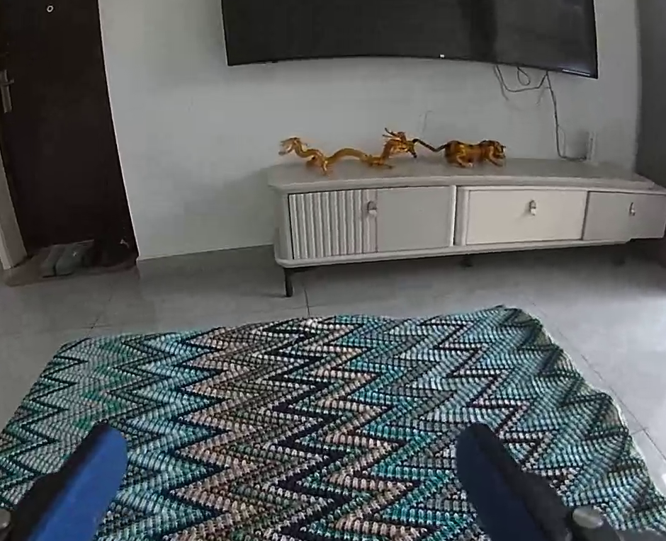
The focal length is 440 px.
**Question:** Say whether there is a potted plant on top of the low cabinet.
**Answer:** No, there is no potted plant on top of the low cabinet.

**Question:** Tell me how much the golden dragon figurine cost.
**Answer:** Can't tell from the photo.

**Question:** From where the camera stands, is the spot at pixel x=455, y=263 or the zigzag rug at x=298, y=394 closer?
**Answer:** The zigzag rug at x=298, y=394.

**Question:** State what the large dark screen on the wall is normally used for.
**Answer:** It is normally used for watching shows, films and other video.

